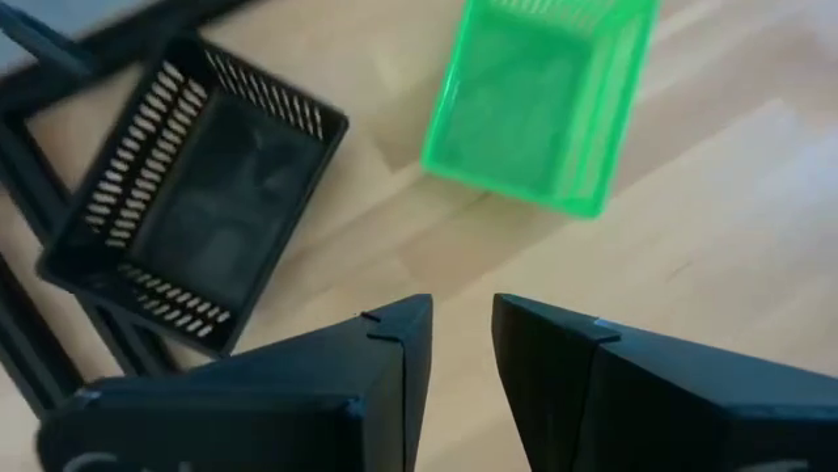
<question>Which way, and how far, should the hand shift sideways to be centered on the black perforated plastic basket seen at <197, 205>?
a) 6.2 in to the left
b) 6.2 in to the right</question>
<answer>a)</answer>
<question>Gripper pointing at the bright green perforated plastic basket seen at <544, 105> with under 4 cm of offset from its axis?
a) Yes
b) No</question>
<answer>b)</answer>
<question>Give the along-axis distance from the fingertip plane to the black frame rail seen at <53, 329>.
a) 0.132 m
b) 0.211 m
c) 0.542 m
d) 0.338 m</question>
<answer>a)</answer>
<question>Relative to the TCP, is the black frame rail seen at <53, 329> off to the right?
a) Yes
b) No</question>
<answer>b)</answer>
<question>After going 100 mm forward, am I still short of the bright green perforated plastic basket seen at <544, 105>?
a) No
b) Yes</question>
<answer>b)</answer>
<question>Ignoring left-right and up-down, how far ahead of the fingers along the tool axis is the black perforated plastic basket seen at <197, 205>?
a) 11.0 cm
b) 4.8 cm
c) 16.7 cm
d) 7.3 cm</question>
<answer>c)</answer>
